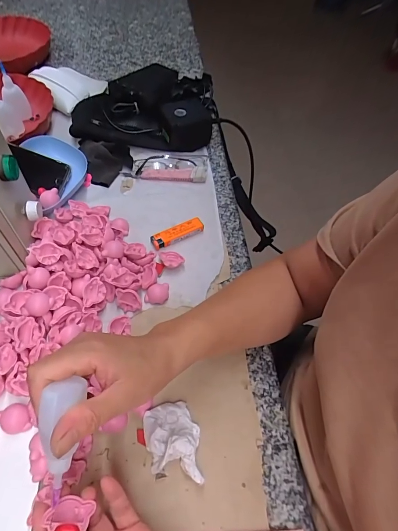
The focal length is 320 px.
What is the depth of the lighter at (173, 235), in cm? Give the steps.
Opposite edges: (152, 244), (202, 222)
Actual span ≈ 8.2 cm
Span in pixels = √((202 − 152)² + (244 − 222)²) = 55 px
Depth = focal length × actual span / span in pixels = 320 × 8.2 / 55 = 47.7 cm
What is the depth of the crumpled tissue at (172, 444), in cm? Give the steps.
Opposite edges: (185, 403), (192, 479)
Actual span ≈ 7.9 cm
Span in pixels = √((192 − 185)² + (479 − 403)²) = 76 px
Depth = focal length × actual span / span in pixels = 320 × 7.9 / 76 = 33.3 cm
